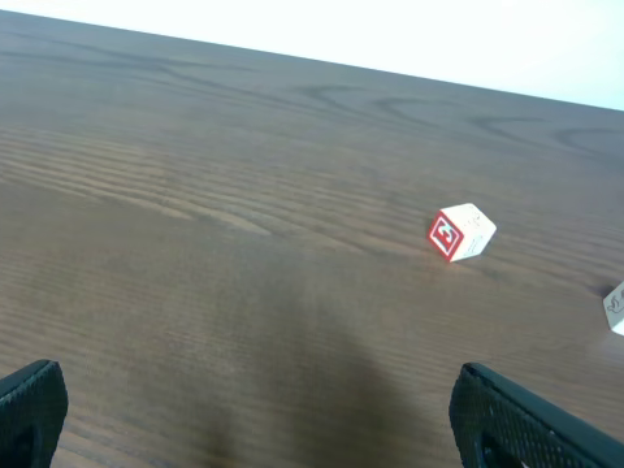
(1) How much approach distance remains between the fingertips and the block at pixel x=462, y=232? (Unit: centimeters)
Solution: 20.1
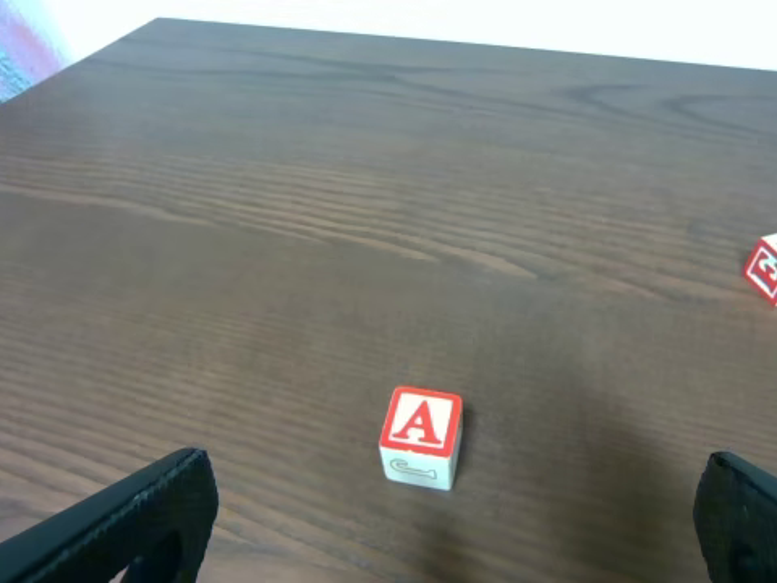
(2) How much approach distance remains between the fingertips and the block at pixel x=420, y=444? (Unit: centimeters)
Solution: 9.3
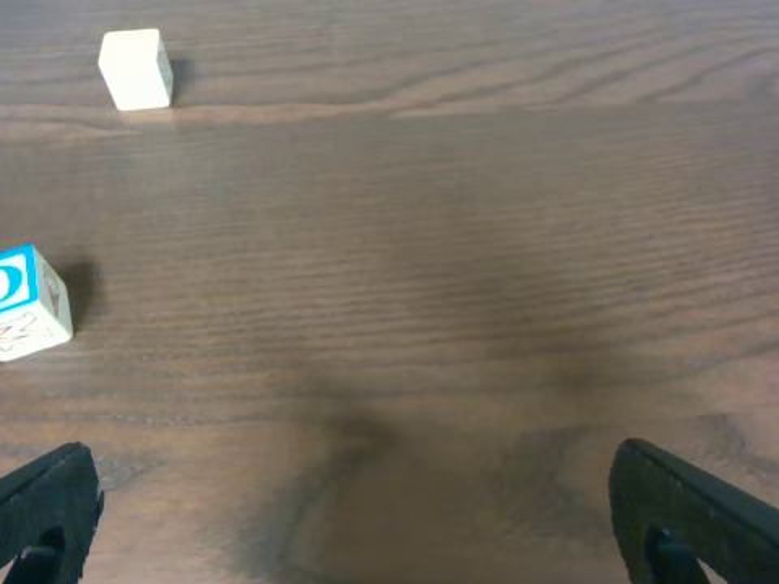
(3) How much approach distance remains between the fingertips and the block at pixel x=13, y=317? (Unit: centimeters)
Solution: 10.0
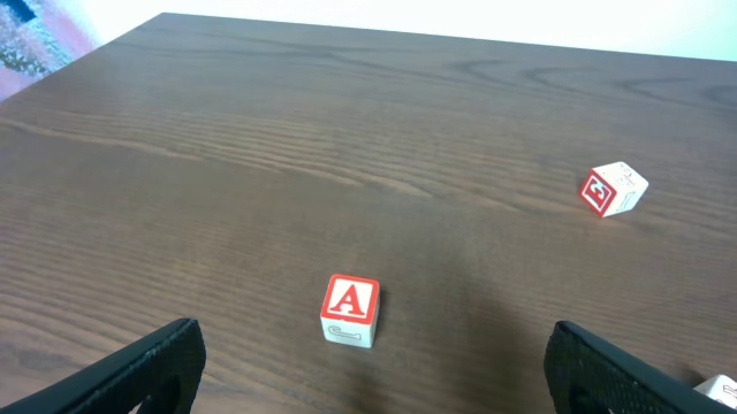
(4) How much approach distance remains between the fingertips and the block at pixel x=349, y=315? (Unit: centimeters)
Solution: 9.3
